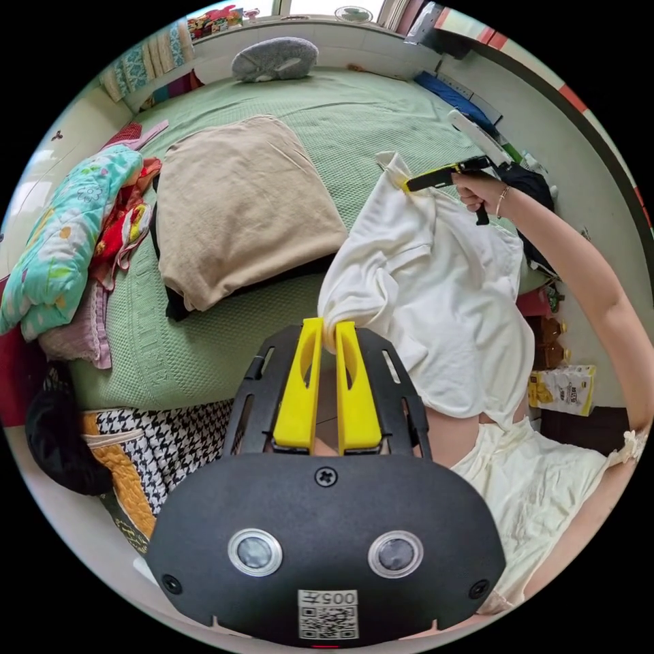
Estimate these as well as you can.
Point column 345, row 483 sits 45 millimeters from the camera.
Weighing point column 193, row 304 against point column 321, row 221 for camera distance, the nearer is point column 193, row 304.
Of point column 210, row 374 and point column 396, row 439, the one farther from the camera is point column 210, row 374.
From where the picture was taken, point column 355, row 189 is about 290 millimeters away.
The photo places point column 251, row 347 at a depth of 255 millimeters.
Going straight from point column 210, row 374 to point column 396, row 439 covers 276 millimeters.
